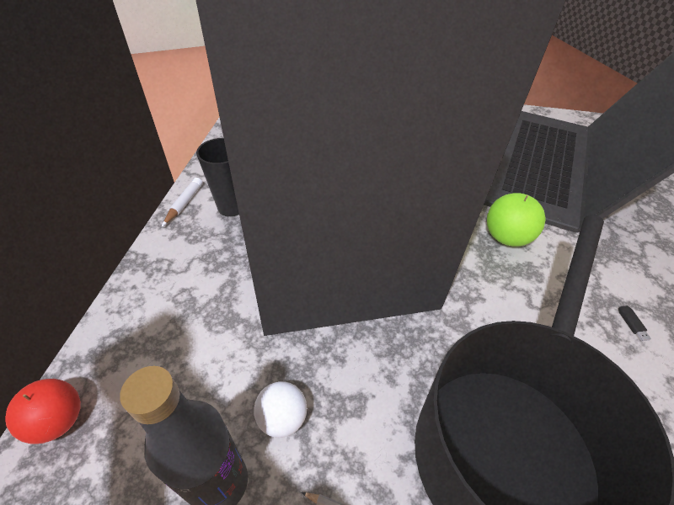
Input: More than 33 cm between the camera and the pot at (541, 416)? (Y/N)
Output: Y.
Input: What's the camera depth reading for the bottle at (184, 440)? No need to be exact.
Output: Approx. 28 cm.
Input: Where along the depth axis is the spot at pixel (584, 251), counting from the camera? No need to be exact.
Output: Approx. 46 cm.
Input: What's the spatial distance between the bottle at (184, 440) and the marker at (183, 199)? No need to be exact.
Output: Approx. 48 cm.
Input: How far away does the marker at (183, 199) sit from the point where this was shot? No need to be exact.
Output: Approx. 68 cm.
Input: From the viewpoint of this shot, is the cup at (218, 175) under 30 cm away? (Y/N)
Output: N.
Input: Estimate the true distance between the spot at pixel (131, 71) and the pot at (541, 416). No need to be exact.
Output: Approx. 116 cm.
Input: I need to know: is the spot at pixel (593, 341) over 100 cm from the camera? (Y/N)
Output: N.
